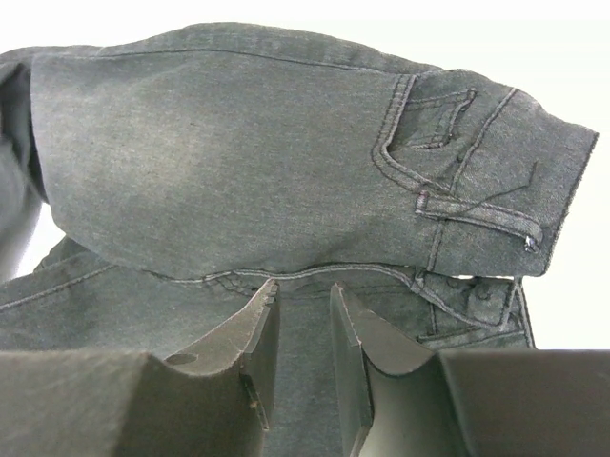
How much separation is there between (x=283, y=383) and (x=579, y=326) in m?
0.181

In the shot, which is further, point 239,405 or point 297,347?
point 297,347

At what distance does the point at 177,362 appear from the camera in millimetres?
72

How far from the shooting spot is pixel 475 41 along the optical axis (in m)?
0.238

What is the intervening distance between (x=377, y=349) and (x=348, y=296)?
43 mm

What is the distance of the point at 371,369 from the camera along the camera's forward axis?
6.4cm

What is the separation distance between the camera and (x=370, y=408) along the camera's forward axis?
2.39 inches

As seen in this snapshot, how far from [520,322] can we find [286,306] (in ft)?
0.459

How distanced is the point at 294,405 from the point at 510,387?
0.818ft

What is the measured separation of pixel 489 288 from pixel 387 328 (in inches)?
5.51

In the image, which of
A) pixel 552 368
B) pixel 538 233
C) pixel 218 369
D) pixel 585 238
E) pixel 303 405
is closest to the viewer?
pixel 552 368

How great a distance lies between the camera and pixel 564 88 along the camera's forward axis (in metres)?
0.218

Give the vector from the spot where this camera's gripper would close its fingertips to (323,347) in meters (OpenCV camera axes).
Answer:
(0.011, 0.054, 0.099)

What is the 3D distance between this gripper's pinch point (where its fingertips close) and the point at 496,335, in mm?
130

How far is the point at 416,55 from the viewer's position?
25.1 centimetres

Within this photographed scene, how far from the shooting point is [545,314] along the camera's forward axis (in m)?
0.214

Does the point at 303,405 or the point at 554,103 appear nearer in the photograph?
the point at 554,103

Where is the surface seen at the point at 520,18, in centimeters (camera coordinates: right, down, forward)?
(13.1, -13.2, 22.9)

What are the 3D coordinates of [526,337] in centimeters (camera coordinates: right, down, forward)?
(12.0, 5.9, 20.6)

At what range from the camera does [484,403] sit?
31 mm

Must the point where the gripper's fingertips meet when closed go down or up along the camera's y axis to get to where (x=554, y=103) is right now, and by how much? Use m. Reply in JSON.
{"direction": "up", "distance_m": 0.099}

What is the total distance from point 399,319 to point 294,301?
68 mm

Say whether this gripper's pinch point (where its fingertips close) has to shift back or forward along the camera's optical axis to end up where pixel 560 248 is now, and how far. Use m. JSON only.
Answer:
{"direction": "forward", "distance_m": 0.066}

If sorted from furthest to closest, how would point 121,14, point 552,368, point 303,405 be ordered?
point 121,14
point 303,405
point 552,368

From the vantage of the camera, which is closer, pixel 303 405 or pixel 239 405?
pixel 239 405

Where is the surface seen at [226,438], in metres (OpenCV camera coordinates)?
(-0.014, 0.034, 0.061)

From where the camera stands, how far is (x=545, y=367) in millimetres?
33
